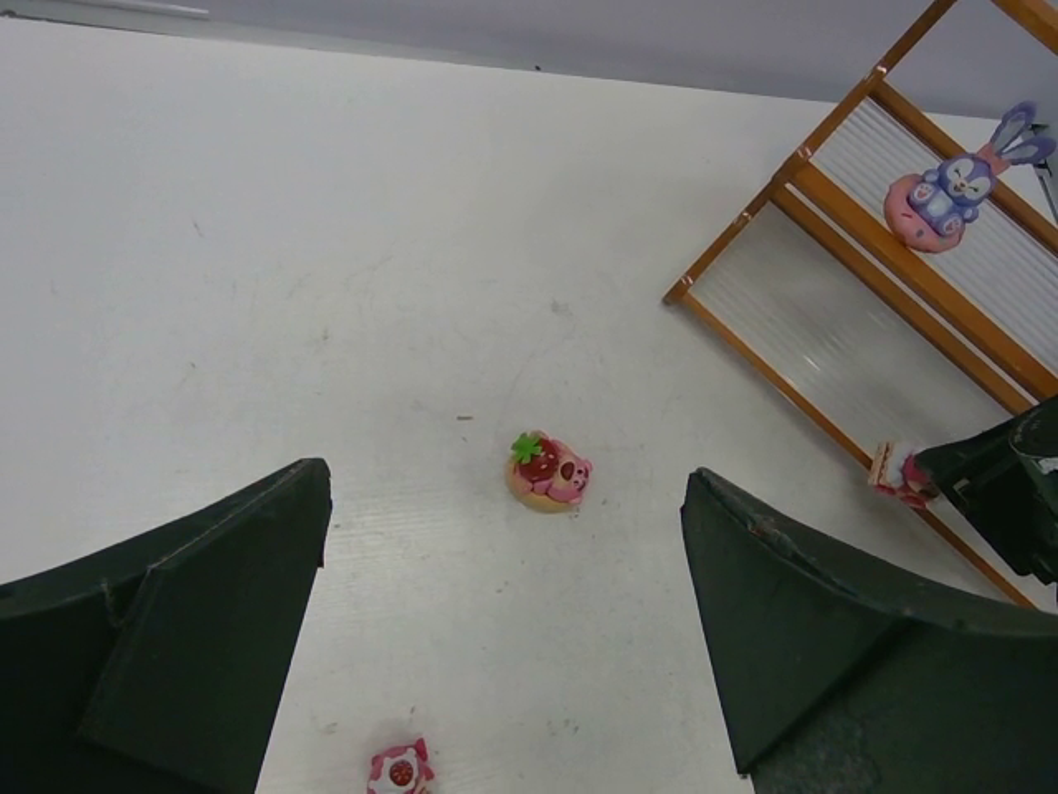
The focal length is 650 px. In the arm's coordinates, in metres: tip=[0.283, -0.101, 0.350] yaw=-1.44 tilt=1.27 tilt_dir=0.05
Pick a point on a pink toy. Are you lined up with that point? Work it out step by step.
Pink toy: at (402, 770)
Spot straight below the gripper: (406, 597)
Error right in the picture ≈ 0.003 m
Error up in the picture ≈ -0.102 m
Picture right, in the arm's axes = (cos(yaw), sin(yaw)) = (cos(-1.44), sin(-1.44)) = (0.130, -0.991)
Picture up, in the arm's axes = (-sin(yaw), cos(yaw)) = (0.991, 0.130)
Move = error right × picture right + error up × picture up = 0.003 × (0.130, -0.991) + (-0.102) × (0.991, 0.130) = (-0.101, -0.016) m
Target = tip + move = (0.283, -0.101) + (-0.101, -0.016) = (0.182, -0.117) m
Length of the move = √((-0.101)² + (-0.016)²) = 0.102 m
Lined up (within 0.02 m)? 0.102 ≥ 0.02, so no
